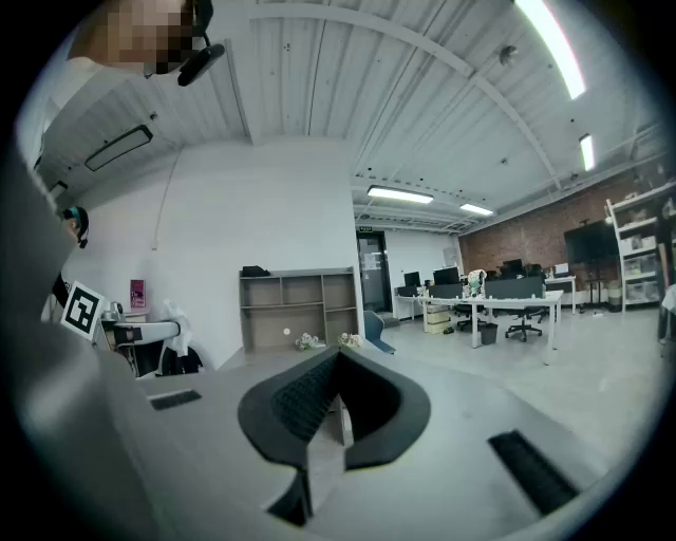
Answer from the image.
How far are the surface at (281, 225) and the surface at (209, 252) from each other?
67 cm.

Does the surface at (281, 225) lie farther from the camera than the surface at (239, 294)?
Yep.

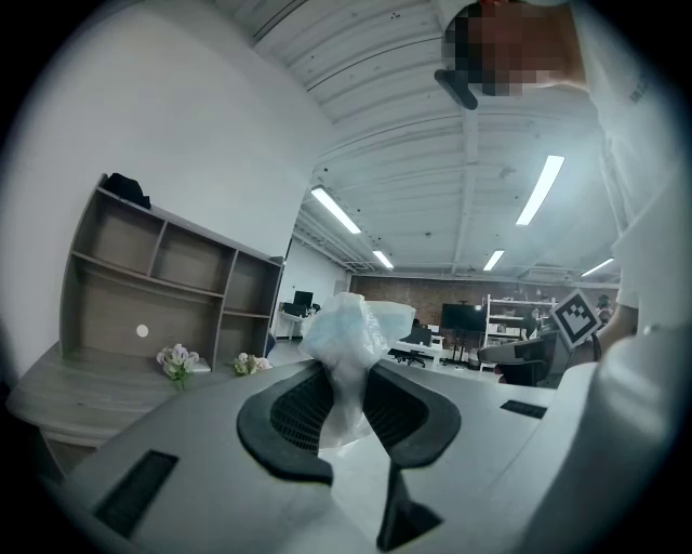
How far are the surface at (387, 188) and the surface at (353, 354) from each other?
262 cm.

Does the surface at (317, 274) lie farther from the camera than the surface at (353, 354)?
Yep.

